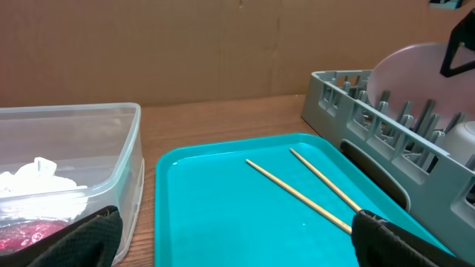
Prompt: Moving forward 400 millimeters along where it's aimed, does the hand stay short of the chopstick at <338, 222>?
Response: no

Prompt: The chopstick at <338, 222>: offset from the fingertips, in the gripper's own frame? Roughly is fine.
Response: 13 centimeters to the right / 16 centimeters down / 15 centimeters forward

